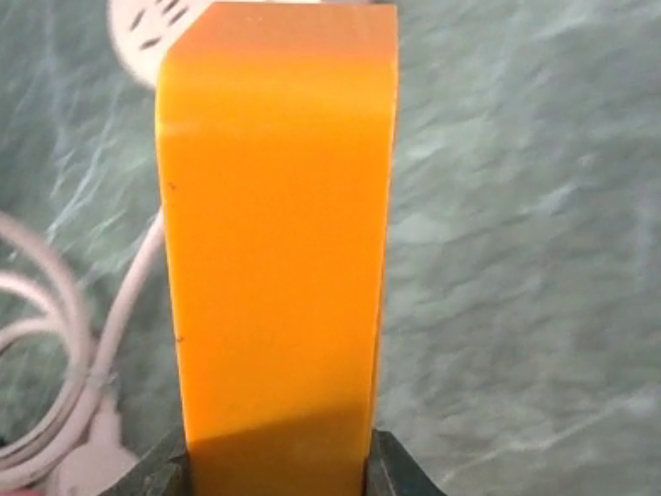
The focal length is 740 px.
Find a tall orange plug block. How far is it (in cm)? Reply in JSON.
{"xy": [280, 70], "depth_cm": 9.3}
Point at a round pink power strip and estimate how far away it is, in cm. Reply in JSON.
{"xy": [150, 11], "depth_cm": 27.4}
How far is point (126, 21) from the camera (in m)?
0.279
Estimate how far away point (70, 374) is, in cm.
27.0
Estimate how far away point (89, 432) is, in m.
0.269
